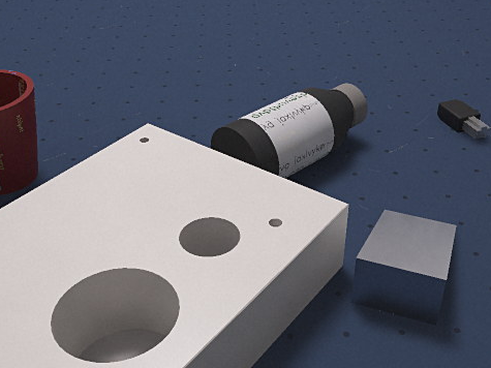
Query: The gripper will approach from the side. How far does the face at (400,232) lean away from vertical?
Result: 70 degrees
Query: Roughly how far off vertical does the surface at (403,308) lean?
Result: 0 degrees
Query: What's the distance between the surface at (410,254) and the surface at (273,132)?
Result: 0.110 m
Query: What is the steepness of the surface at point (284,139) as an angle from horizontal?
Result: 51 degrees
